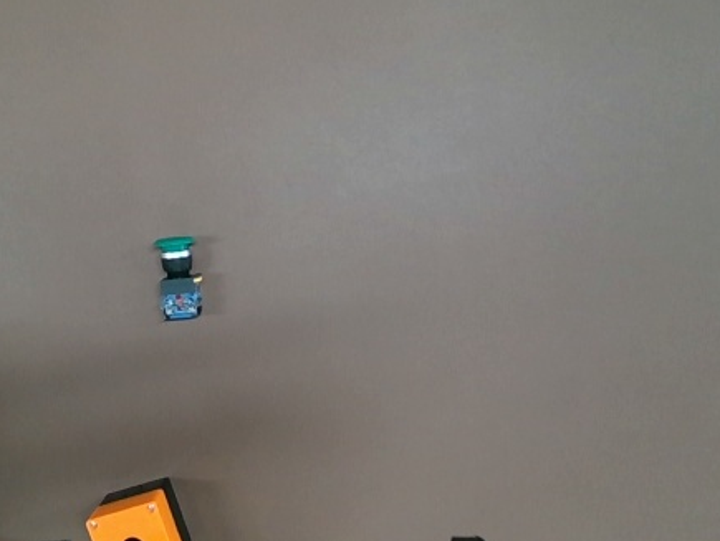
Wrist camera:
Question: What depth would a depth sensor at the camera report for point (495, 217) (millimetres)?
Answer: 642 mm.

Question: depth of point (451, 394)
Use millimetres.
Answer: 651 mm.

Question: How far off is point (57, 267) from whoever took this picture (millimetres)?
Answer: 615 mm.

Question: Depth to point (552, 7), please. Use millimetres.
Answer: 630 mm.

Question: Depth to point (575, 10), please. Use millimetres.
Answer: 632 mm.

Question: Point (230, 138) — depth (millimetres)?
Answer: 618 mm.

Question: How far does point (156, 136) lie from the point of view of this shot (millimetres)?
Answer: 613 mm.

